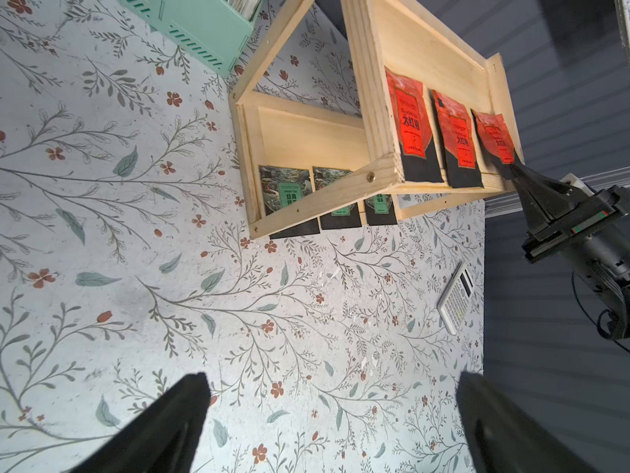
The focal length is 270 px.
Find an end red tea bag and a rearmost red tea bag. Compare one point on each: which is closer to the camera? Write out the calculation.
End red tea bag: pixel (454, 119), depth ~ 26.3 cm
Rearmost red tea bag: pixel (496, 143), depth ~ 32.6 cm
Comparison: 26.3 < 32.6
Closer: end red tea bag
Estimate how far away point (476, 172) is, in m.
0.28
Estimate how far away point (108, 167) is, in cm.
26.2
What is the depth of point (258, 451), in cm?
30.7
